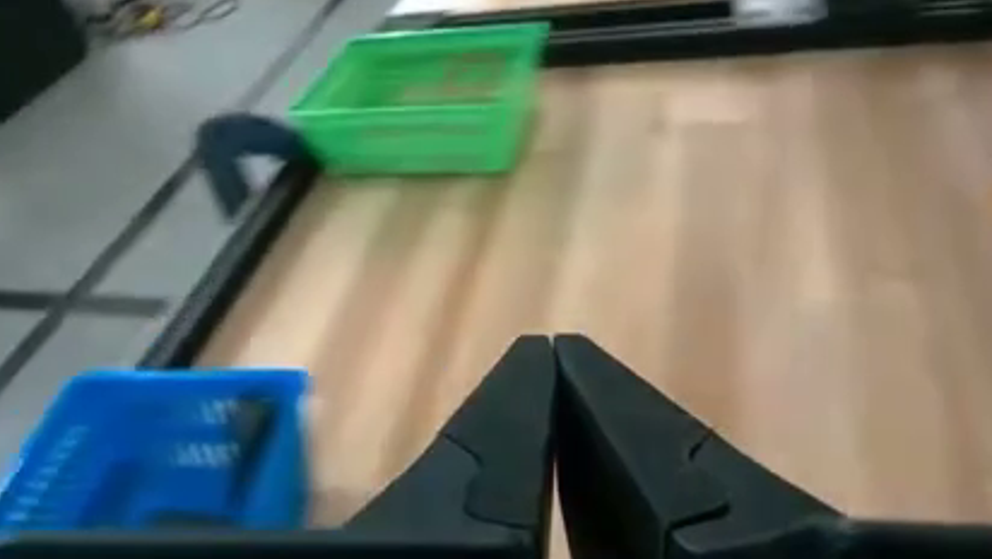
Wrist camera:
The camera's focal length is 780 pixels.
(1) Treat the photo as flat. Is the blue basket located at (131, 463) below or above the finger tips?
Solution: Below.
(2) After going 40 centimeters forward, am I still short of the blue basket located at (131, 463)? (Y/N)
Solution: N.
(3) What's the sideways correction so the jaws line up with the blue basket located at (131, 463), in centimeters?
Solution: left: 16.9
